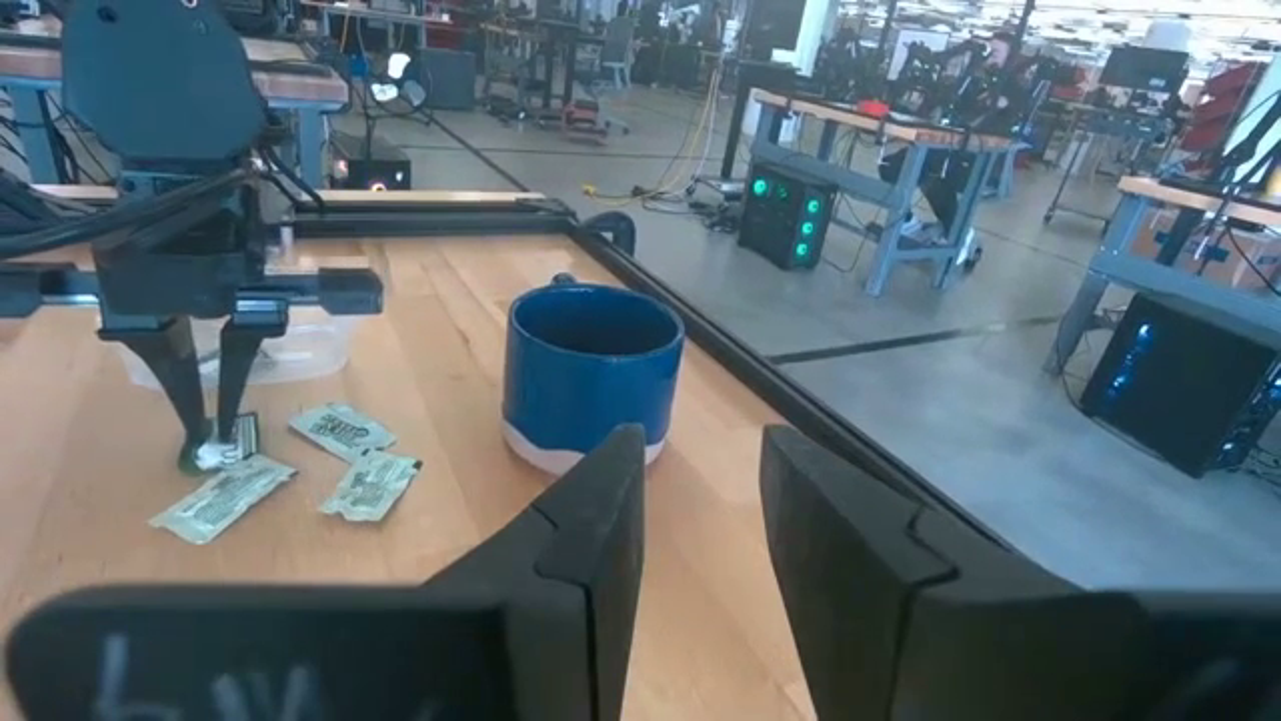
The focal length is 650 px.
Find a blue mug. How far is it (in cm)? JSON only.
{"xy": [593, 333], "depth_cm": 41.5}
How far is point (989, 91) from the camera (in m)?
3.170
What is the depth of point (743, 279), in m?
3.154
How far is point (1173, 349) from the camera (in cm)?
214.8
